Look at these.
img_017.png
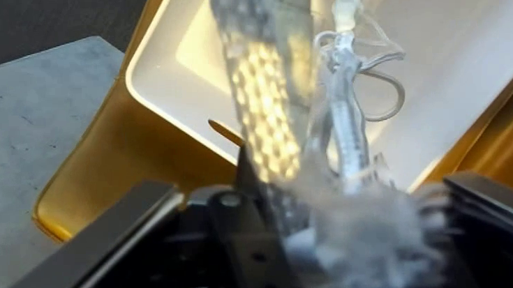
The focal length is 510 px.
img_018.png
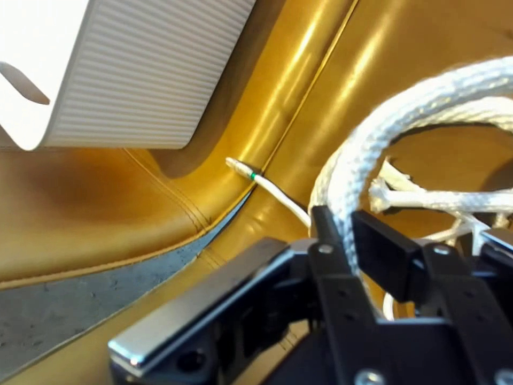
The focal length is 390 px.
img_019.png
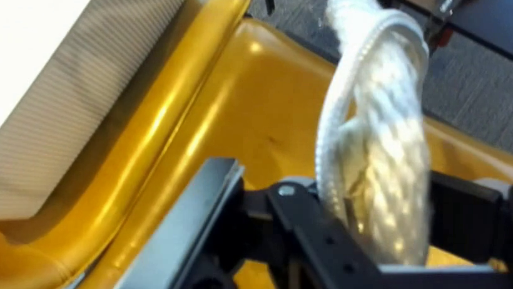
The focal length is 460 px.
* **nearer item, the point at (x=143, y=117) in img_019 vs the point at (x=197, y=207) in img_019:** The point at (x=197, y=207) in img_019
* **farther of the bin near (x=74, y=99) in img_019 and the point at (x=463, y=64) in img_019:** The point at (x=463, y=64) in img_019
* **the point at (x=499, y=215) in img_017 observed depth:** 5.1 inches
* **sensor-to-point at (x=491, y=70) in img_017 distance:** 19.5 inches
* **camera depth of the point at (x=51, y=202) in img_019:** 23.2 inches
